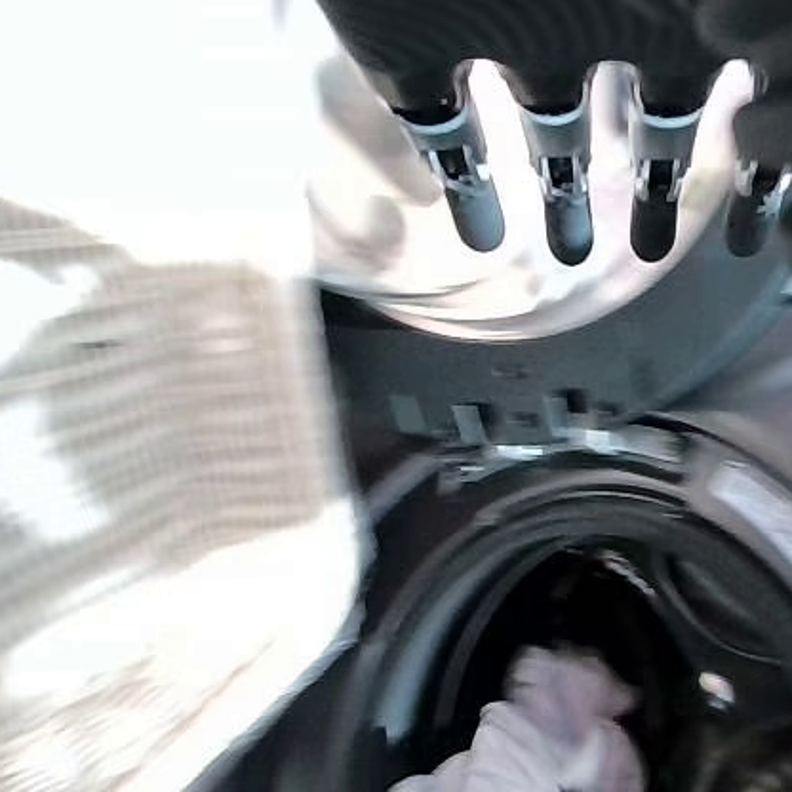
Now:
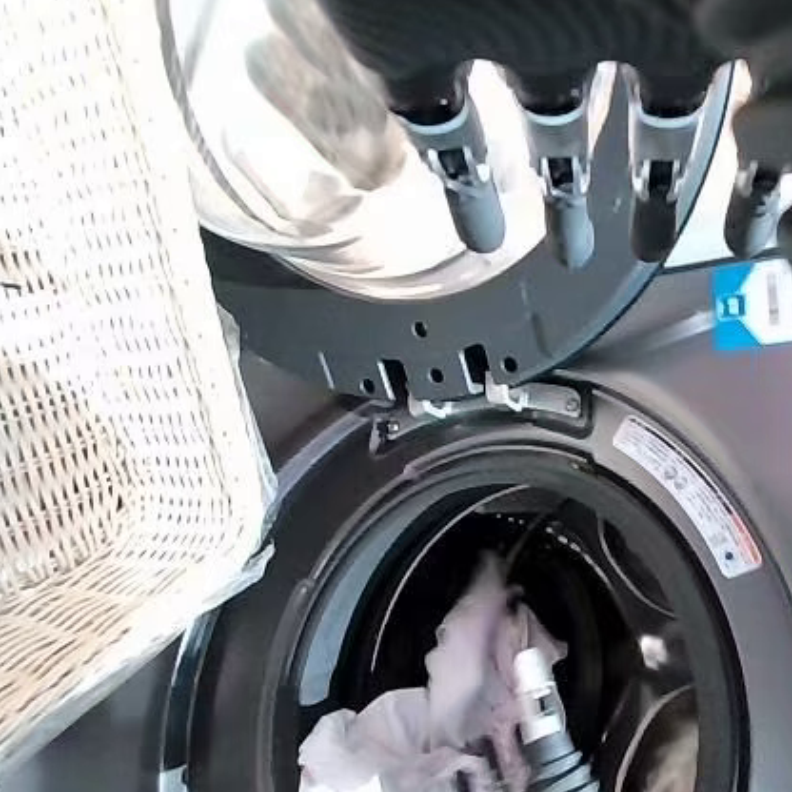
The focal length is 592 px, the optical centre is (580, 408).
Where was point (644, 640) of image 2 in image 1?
[706, 680]
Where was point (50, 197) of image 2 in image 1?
[147, 248]
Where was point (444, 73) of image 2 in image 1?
on the gripper
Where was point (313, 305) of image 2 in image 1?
[396, 349]
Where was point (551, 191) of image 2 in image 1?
on the gripper
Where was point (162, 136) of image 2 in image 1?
[267, 183]
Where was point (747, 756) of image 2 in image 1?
out of view
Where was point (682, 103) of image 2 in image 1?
on the gripper
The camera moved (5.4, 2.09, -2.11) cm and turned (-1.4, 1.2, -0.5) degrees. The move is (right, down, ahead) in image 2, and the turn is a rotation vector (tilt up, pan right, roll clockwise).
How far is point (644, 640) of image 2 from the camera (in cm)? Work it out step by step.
Match in image 1: (706, 680)
Lens distortion: small
Corrected for the turn = (706, 680) rotated by (1.4, -1.2, 0.5) degrees = (690, 663)
Disparity in x = 690 − 644 = 46 px
Pixels from centre = 690 − 580 = 110 px
Depth = (focal length × move right − pixels from centre × move ahead) / disparity = (592 × 5.4 − 110 × (-2.11)) / 46 = (3196.8 − (-232.1)) / 46 = 3428.9 / 46 = 74.5 cm
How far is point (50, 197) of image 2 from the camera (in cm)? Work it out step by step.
Match in image 1: (147, 248)
Lens distortion: small
Corrected for the turn = (147, 248) rotated by (1.4, -1.2, 0.5) degrees = (126, 226)
Disparity in x = 126 − 50 = 76 px
Pixels from centre = 126 − 580 = -454 px
Depth = (focal length × move right − pixels from centre × move ahead) / disparity = (592 × 5.4 − (-454) × (-2.11)) / 76 = (3196.8 − 957.94) / 76 = 2238.86 / 76 = 29.5 cm
